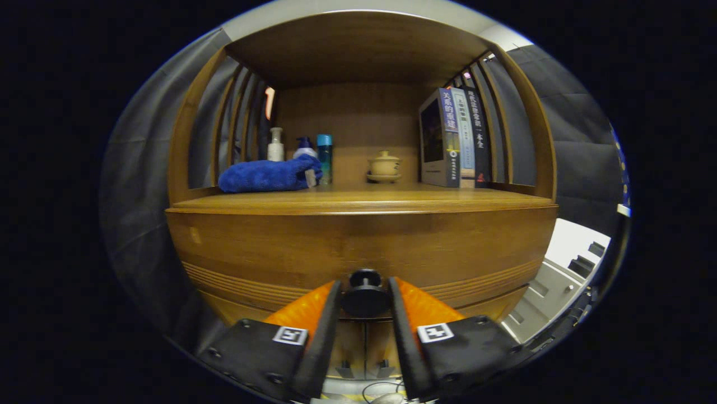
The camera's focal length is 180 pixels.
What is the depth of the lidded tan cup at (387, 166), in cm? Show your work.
True size ≈ 7.5 cm
Opposite edges: (368, 166), (399, 166)
Size in the image = 399 − 368 = 31 px
Depth = focal length × true size ÷ size in the image = 180 × 7.5 ÷ 31 = 43.5 cm
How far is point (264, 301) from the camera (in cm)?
16.7
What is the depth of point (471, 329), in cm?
5.5
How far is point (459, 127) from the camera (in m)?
0.301
